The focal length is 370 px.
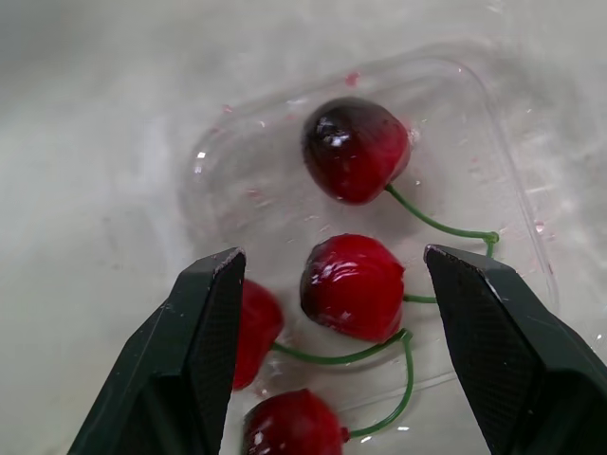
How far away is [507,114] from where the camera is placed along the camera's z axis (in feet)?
0.39

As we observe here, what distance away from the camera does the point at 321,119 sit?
0.358 feet

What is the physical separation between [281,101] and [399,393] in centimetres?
10.3

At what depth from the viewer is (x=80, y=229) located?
13.3 cm

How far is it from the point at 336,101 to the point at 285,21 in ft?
0.15

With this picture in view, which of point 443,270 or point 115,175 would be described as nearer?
point 443,270

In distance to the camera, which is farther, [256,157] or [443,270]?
[256,157]

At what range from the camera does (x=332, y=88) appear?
0.13m

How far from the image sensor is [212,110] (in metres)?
0.13

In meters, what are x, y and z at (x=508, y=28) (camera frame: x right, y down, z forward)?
(0.068, -0.066, 0.122)

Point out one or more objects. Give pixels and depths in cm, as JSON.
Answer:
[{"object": "cherry", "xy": [353, 287], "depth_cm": 9.6}]

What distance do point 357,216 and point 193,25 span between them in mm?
93

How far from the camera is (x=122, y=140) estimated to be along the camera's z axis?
0.442 ft

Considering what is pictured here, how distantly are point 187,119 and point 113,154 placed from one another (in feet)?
0.10

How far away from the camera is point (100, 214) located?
5.23 inches

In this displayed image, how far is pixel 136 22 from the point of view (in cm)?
13.9

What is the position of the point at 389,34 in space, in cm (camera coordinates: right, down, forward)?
(2.9, -6.5, 12.4)

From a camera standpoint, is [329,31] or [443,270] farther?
[329,31]
